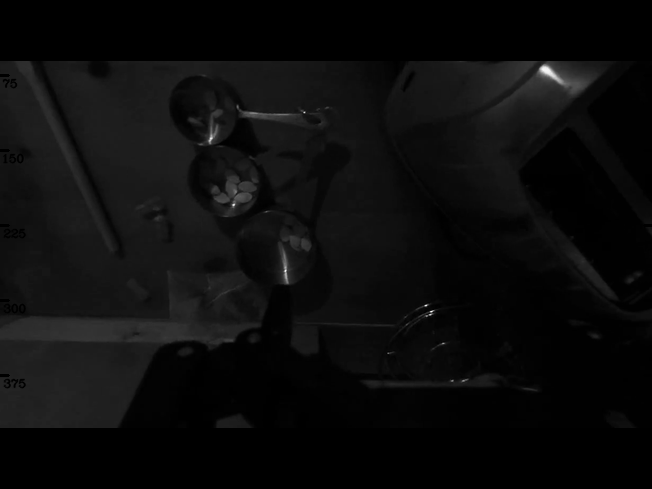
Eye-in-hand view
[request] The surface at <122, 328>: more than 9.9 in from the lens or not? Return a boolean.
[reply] True
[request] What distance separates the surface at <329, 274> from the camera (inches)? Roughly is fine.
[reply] In camera coordinates, the surface at <329, 274> has a depth of 18 in.
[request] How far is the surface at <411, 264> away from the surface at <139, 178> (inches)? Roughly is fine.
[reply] The Euclidean distance from the surface at <411, 264> to the surface at <139, 178> measures 12 in.
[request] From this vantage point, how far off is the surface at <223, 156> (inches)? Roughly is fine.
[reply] The depth of the surface at <223, 156> is 15 in.
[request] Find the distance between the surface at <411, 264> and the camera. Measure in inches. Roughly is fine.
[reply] Along the camera's viewing axis, the surface at <411, 264> is 18 in out.
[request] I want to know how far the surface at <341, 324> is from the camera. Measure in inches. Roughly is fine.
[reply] The camera depth at the surface at <341, 324> is 20 in.
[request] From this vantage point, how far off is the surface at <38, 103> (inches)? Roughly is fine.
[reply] The camera sees the surface at <38, 103> at a depth of 15 in.
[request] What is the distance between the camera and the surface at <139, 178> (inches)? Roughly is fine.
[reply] The depth of the surface at <139, 178> is 16 in.
